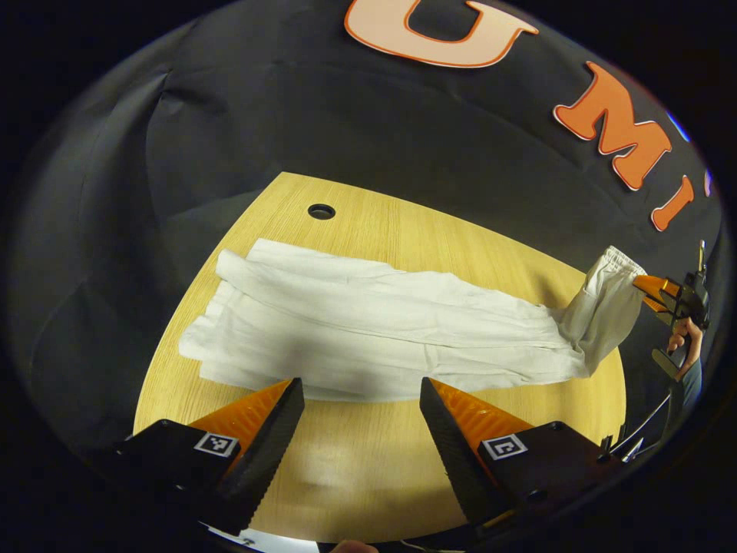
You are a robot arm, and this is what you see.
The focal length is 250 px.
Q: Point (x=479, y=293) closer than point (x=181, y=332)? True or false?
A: False.
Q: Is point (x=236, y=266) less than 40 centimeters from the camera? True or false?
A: True.
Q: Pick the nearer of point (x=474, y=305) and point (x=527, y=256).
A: point (x=474, y=305)
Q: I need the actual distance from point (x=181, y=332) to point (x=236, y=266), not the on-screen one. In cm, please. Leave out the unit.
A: 12.4
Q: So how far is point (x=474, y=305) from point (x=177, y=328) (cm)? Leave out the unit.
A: 44.0
